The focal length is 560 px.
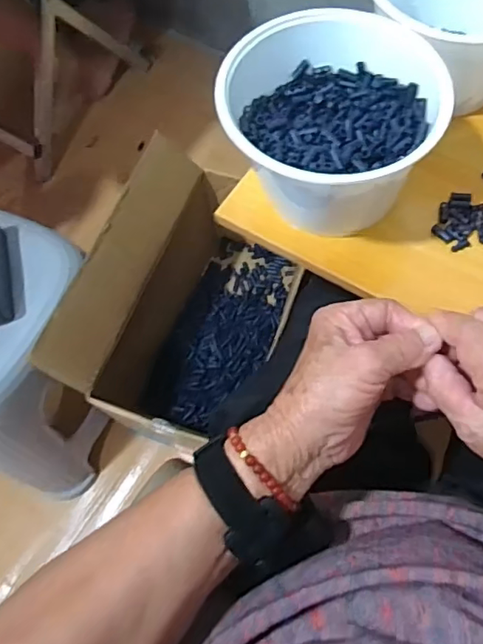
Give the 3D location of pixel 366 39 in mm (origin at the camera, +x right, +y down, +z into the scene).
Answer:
(107, -240, 417)

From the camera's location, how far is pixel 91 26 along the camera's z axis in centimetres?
101.8

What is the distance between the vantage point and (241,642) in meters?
0.33

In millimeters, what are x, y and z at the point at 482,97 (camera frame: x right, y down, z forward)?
(235, -220, 473)

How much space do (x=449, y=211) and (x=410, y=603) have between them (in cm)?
29.4

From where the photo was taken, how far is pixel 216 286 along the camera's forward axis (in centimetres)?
100.3

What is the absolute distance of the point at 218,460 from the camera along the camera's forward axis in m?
0.35

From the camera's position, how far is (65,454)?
847mm

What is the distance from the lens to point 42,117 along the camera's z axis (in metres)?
1.06

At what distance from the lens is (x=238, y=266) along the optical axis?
1017 mm

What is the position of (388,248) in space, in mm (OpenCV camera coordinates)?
(133, -71, 464)

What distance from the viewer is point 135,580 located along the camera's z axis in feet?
1.06

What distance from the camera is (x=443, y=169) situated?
1.520 feet

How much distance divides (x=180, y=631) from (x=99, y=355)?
0.45 metres
